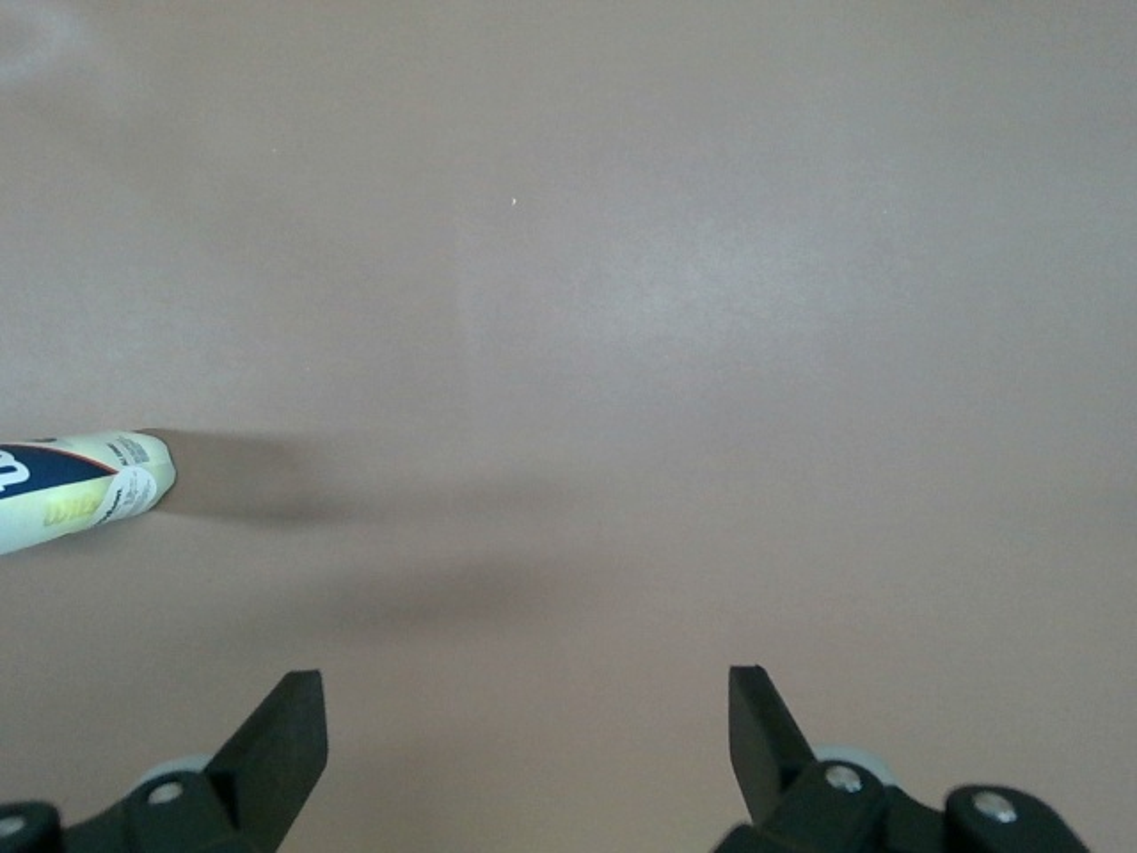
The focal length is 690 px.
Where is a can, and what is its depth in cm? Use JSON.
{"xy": [80, 489], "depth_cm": 49.7}
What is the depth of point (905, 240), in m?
0.583
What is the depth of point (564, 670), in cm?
62.0
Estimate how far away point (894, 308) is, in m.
0.588
